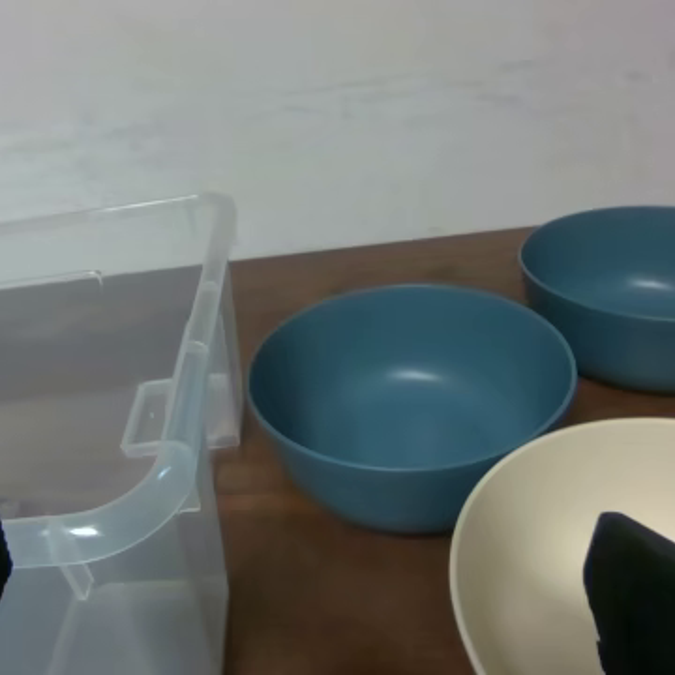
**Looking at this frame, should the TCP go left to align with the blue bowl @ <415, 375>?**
no

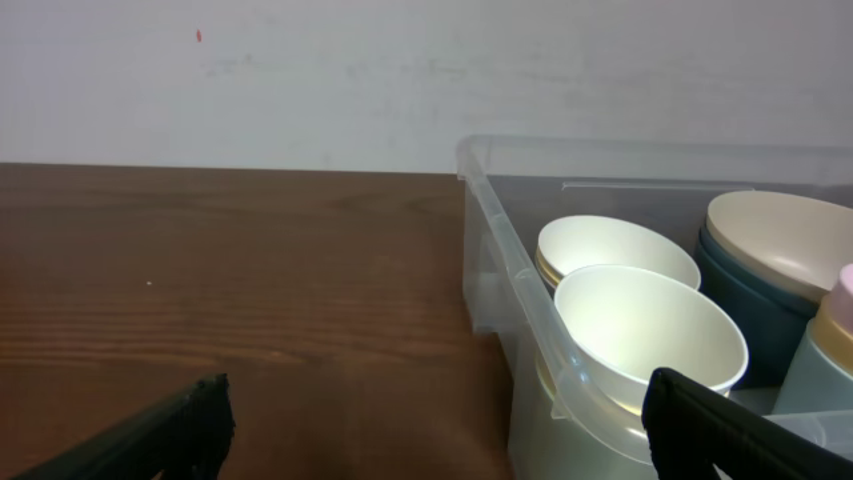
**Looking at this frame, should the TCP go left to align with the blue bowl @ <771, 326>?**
no

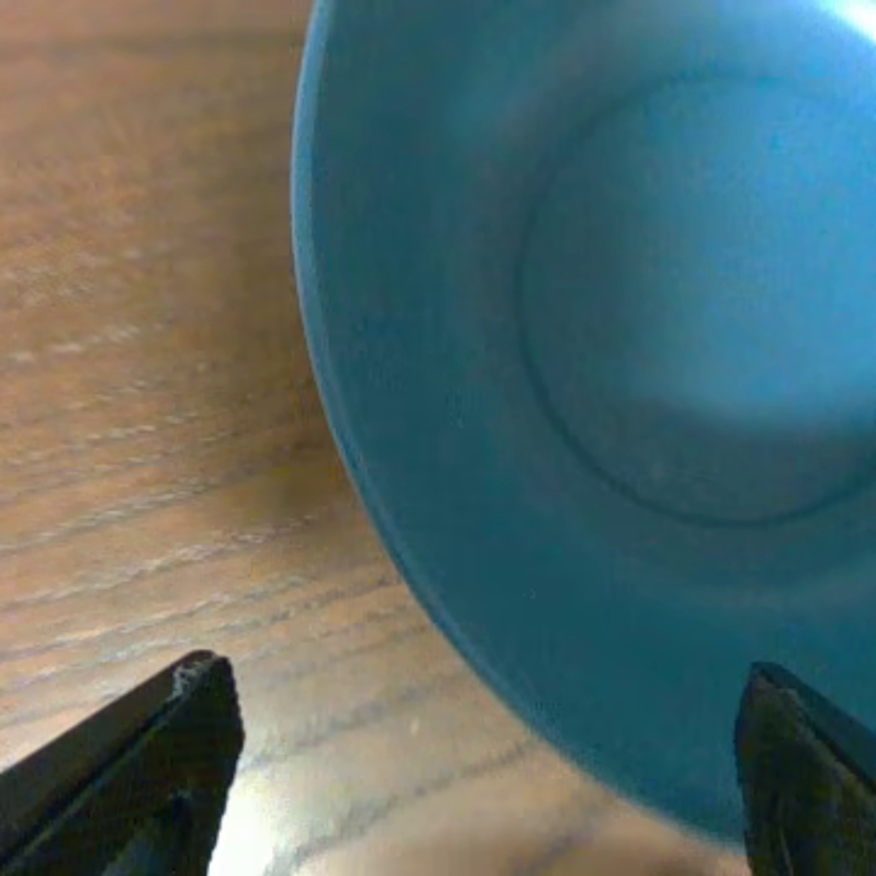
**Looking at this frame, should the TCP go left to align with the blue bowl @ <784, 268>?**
no

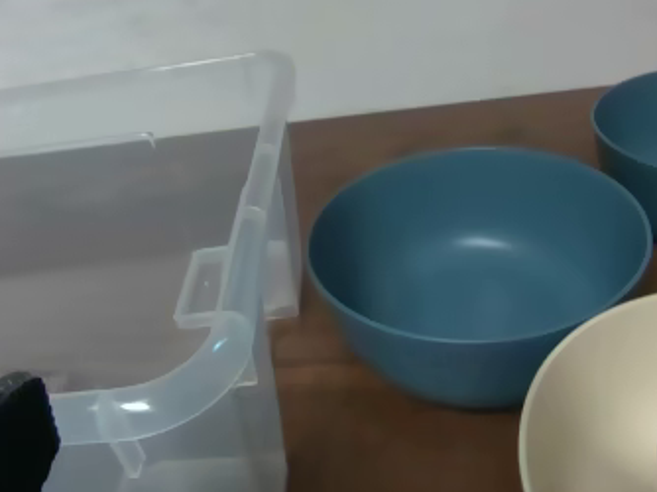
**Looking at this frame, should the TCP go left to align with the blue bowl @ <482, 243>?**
no

